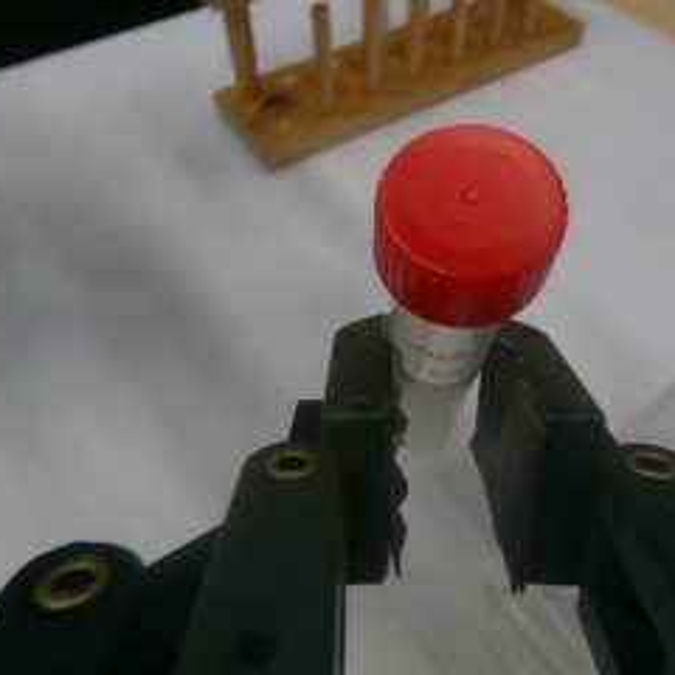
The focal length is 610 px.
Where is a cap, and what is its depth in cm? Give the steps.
Location: (471, 206)
Edges: (471, 125), (471, 324)
Span in pixels = 324 − 125 = 199 px
Actual span ≈ 2.0 cm
Depth = focal length × actual span ÷ span in pixels = 610 × 2.0 ÷ 199 = 6.1 cm
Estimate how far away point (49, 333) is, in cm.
27.3
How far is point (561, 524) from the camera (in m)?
0.077
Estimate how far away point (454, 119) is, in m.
0.365
